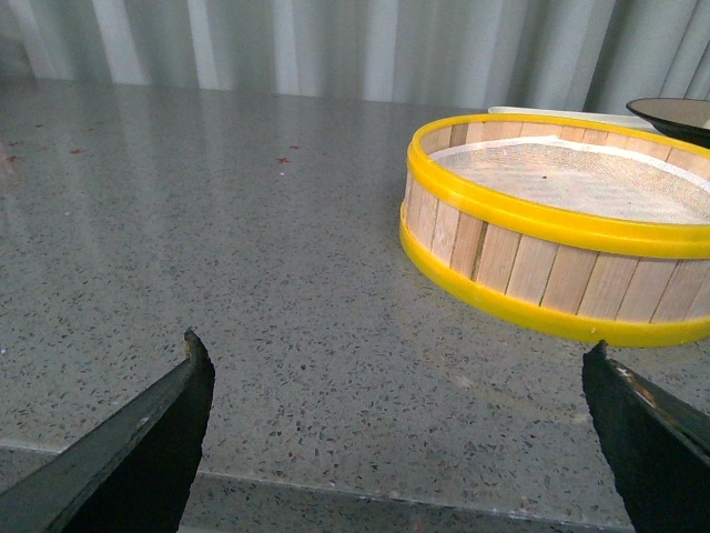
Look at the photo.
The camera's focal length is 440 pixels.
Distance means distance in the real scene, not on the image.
The direct distance between point column 312, row 99 and point column 625, row 258 works out to 64.7 centimetres.
The camera is separated from point column 196, row 450 by 9.1 centimetres.
The 3D distance between point column 475, row 72 and point column 204, row 371 comes to 73.9 centimetres.
Point column 534, row 106 and point column 196, row 450 sit about 78.4 centimetres from each other.
From the lens, point column 475, row 72 is about 70.8 centimetres away.
From the viewpoint of this photo, point column 534, row 106 is 72.9 centimetres away.
The distance from the camera to point column 204, row 371 comes out to 9.3 centimetres.
